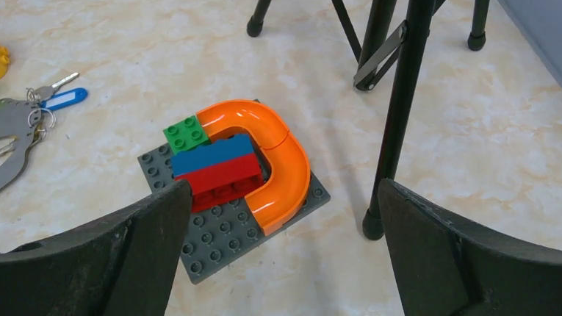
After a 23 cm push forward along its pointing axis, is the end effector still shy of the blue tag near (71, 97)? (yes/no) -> No.
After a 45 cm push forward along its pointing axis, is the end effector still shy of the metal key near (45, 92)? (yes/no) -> No.
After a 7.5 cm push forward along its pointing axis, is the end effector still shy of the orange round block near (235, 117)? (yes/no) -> Yes.
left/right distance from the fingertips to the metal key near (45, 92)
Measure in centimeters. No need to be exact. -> left: 27
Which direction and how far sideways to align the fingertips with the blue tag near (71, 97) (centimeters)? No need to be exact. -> left: 23
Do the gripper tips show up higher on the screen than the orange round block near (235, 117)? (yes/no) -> No.
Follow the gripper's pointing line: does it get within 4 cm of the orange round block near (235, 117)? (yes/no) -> No.
